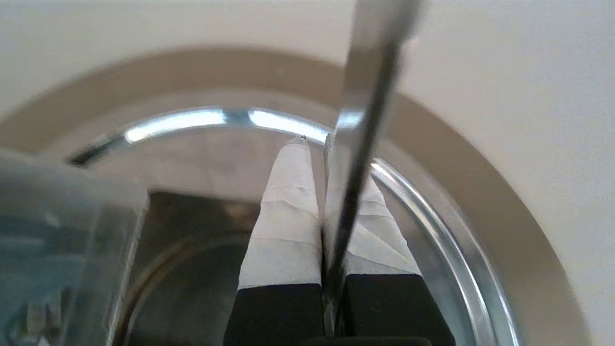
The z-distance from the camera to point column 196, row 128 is 19.7 cm.
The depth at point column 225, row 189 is 18.7 cm.
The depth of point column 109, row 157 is 18.6 cm.
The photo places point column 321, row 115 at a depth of 20.7 cm.
